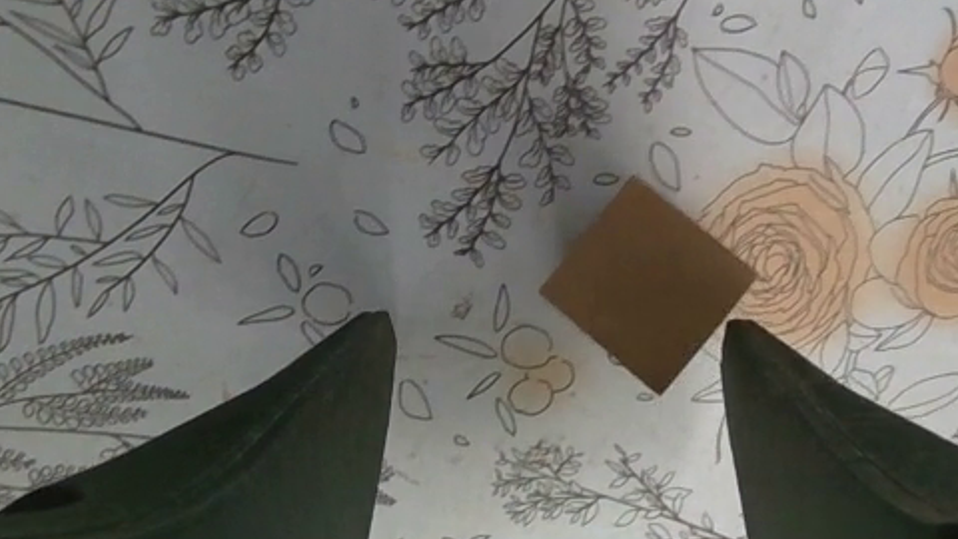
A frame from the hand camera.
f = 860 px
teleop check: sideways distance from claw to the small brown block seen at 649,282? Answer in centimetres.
Right: 1.5 centimetres.

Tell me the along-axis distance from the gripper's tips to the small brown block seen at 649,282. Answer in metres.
~0.007 metres.

